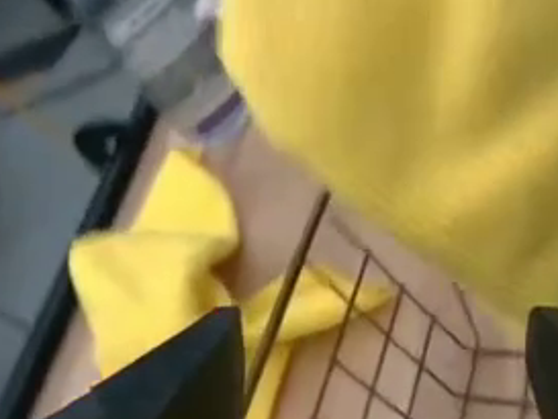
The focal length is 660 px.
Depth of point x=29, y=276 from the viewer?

247.1 centimeters

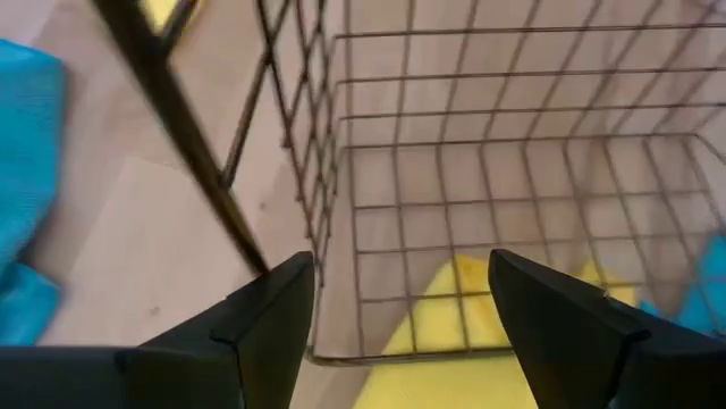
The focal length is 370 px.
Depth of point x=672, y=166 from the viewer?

24.9 centimeters

